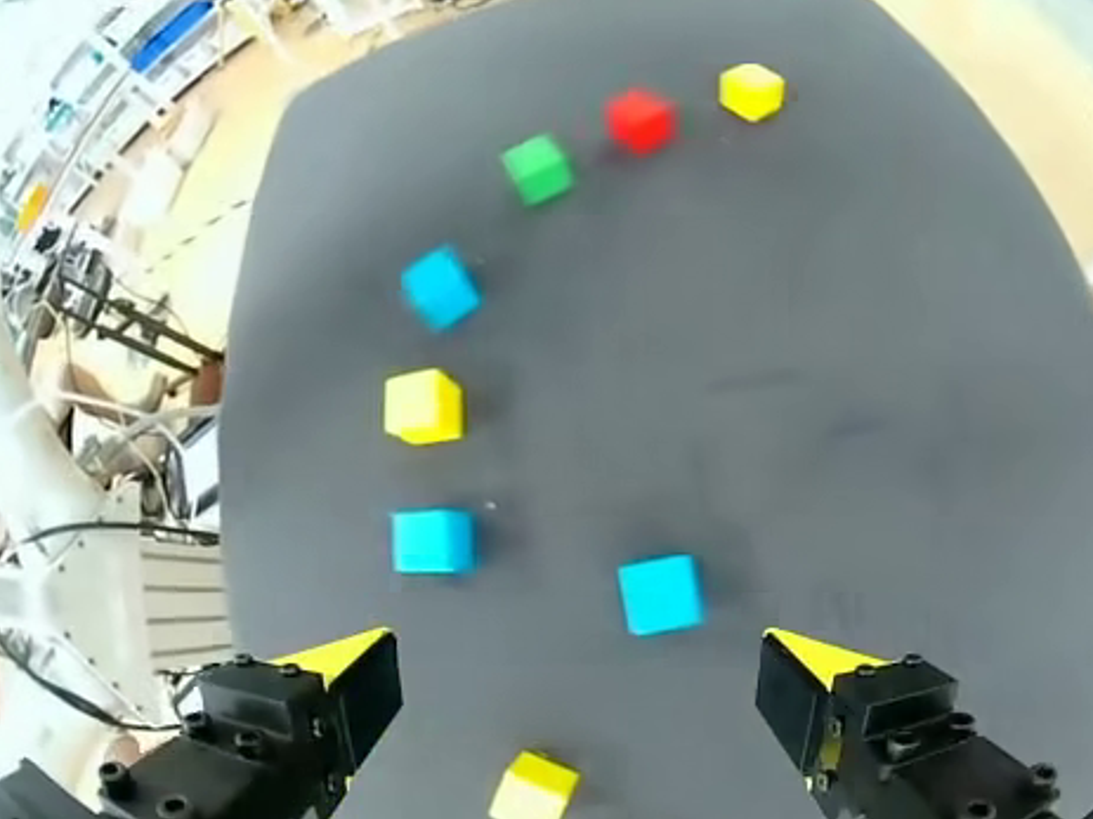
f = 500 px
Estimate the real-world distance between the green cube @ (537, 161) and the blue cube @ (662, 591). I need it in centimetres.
25 cm.
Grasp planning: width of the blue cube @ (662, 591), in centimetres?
3 cm.
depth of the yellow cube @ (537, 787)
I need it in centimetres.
20 cm.
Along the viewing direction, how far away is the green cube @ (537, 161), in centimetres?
27 cm.
